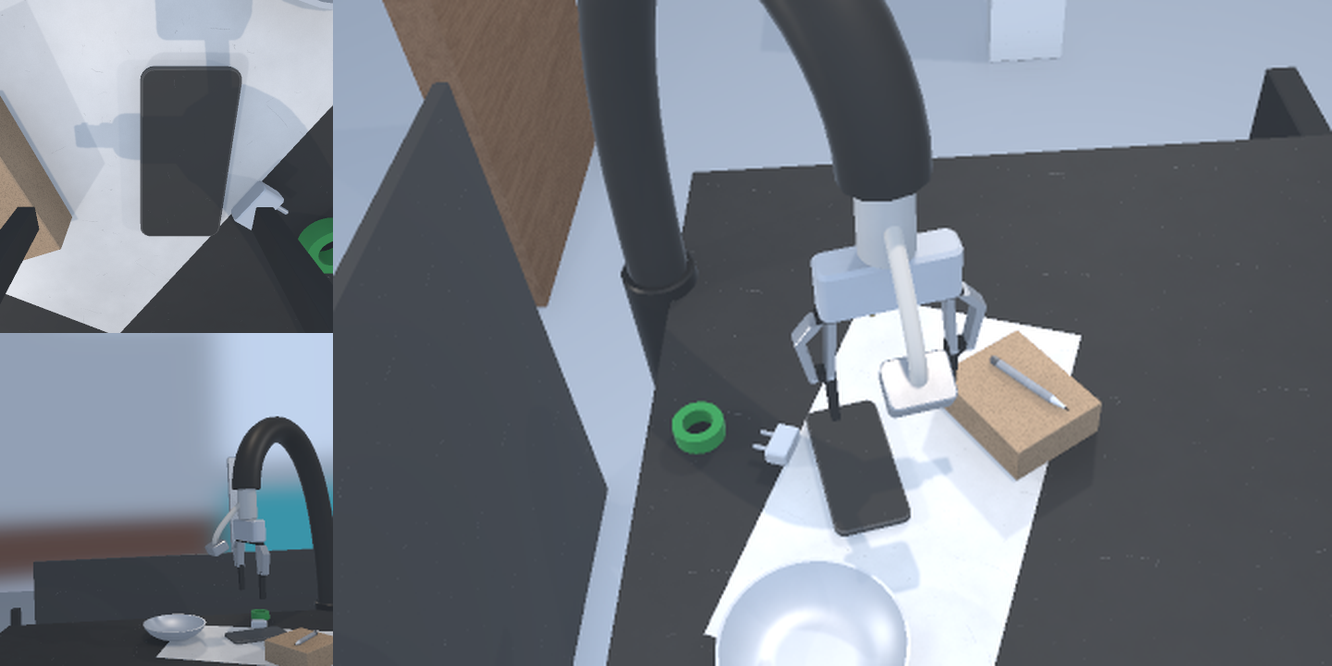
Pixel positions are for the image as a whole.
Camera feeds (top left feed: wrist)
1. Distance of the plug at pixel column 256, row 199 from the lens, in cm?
It's roughly 25.4 centimetres from the lens.
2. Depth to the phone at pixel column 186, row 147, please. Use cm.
Its depth is about 23.6 centimetres.
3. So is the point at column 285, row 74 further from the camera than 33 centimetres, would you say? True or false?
false
